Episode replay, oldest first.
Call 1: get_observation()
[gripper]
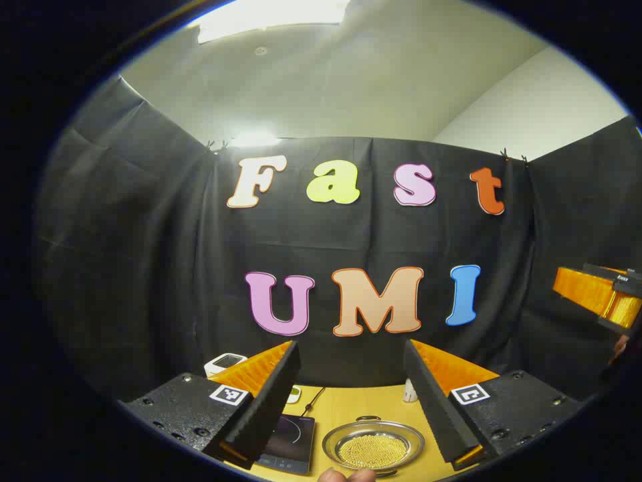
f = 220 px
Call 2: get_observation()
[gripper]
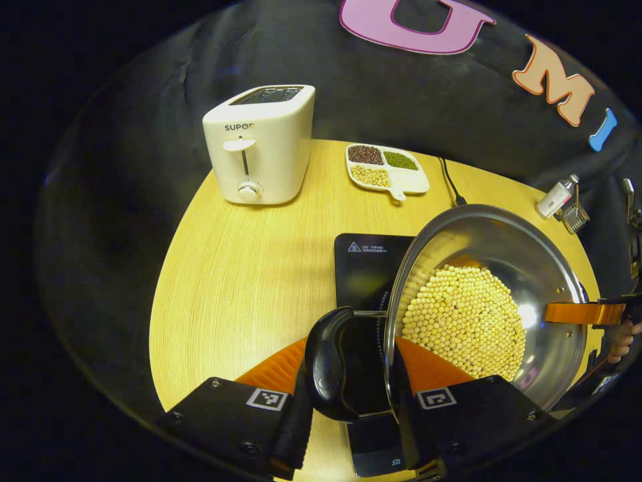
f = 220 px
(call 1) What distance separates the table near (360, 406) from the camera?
Around 58.9 centimetres

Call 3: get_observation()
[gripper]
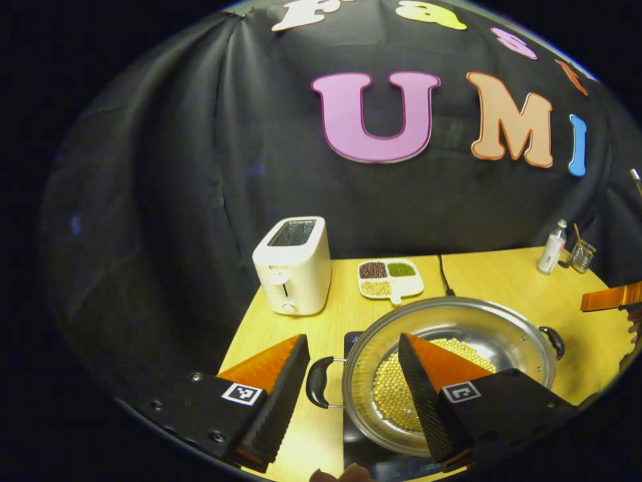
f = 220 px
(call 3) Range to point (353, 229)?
Around 60.8 centimetres

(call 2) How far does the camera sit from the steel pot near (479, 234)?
Around 16.1 centimetres

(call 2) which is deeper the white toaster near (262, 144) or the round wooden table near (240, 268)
The round wooden table

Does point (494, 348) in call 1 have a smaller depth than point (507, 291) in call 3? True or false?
False

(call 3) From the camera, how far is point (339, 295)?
Around 48.5 centimetres

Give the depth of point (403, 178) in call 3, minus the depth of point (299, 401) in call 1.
-13.2 centimetres

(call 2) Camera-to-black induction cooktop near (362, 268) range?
Around 20.0 centimetres

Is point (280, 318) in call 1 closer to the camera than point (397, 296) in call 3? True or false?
False

